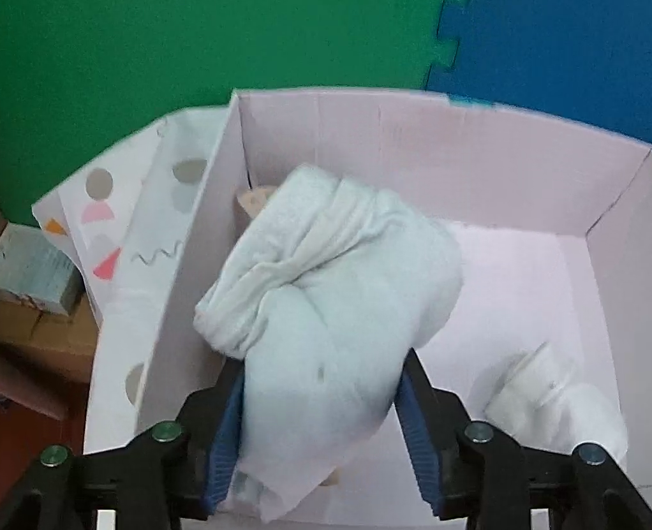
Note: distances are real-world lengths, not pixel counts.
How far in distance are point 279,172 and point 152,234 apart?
115mm

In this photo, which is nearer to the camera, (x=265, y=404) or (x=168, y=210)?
(x=265, y=404)

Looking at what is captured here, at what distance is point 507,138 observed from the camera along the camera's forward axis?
24.2cm

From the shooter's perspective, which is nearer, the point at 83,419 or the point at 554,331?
the point at 554,331

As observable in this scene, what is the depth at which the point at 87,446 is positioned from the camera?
0.212 metres

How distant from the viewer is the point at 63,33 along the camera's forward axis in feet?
0.965

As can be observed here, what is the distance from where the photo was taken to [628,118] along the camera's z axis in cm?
38.2

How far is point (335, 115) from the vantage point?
23.7 cm

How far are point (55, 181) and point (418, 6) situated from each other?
20.88 inches

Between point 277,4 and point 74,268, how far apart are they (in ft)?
1.581

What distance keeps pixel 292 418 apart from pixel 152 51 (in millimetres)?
394

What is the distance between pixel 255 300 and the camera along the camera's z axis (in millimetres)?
107

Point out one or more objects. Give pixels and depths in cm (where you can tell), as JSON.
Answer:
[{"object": "pale blue-white rolled underwear", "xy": [328, 296], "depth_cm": 10.9}, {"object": "patterned sheet", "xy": [124, 220]}]

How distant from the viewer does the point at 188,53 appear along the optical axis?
34.7 cm

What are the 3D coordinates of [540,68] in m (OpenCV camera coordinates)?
(0.246, -0.222, 0.360)

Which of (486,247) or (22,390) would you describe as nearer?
(486,247)

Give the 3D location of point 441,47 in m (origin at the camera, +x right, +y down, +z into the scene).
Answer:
(0.123, -0.229, 0.357)

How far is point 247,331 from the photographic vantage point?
0.347 ft
